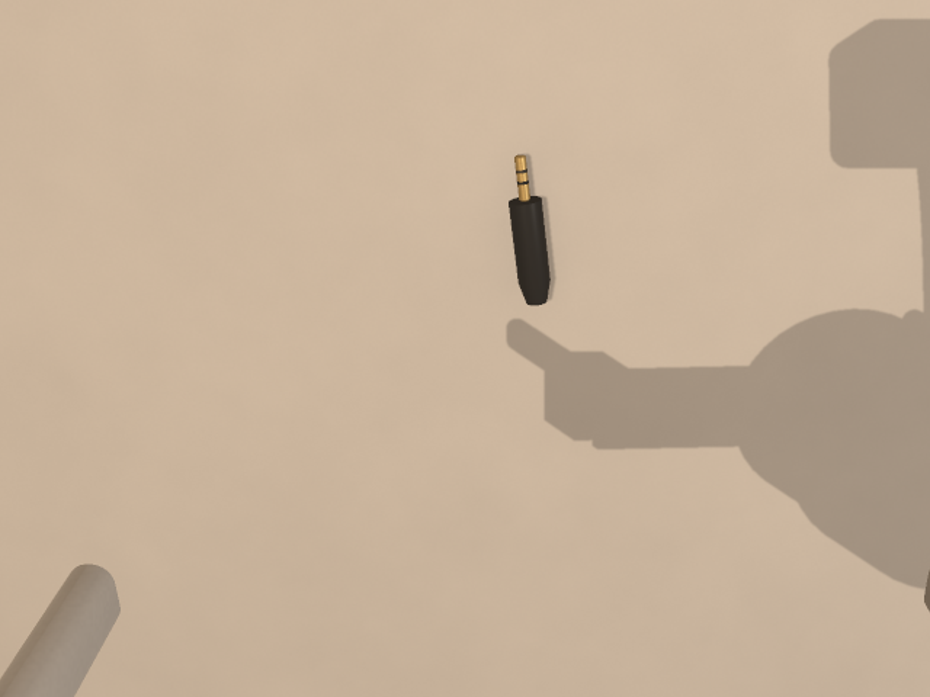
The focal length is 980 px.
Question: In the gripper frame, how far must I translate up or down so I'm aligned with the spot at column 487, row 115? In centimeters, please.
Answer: A correction of 2.7 cm up.

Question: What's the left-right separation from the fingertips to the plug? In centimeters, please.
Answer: Something like 0.6 cm to the right.

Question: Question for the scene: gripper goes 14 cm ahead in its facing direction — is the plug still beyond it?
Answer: Yes.

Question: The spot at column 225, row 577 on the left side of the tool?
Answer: Yes.

